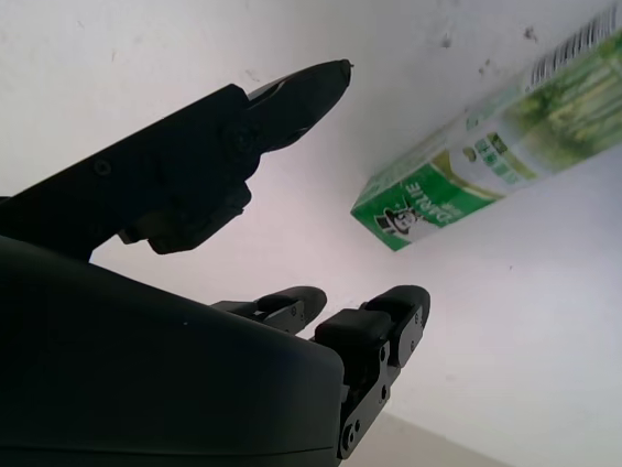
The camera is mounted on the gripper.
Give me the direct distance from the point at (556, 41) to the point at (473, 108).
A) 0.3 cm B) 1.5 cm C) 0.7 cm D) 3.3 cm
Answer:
D
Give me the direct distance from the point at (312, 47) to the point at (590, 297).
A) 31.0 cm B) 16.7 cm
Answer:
B
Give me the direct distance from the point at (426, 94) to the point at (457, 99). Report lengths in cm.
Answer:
1.2 cm
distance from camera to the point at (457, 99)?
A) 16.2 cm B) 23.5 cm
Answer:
A
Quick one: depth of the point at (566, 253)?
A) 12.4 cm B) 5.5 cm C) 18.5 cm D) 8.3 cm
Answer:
C
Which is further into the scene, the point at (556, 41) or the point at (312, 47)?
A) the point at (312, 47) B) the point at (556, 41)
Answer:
A
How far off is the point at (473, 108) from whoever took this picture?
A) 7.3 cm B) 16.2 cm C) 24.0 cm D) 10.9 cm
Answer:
B
